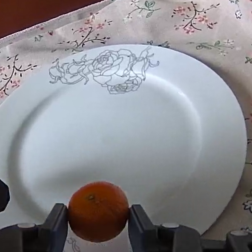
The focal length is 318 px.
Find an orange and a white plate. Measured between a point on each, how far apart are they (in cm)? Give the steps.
Orange: pixel (99, 211), depth ≈ 13.4 cm
White plate: pixel (113, 131), depth ≈ 23.6 cm
Gap across the image ≈ 3.8 cm
Depth gap = 23.6 - 13.4 = 10.2 cm
Total distance = √(gap across the image² + depth gap²) = √(3.8² + 10.2²) = 10.9 cm
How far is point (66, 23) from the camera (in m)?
0.36
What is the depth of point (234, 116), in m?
0.20
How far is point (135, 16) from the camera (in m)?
0.32
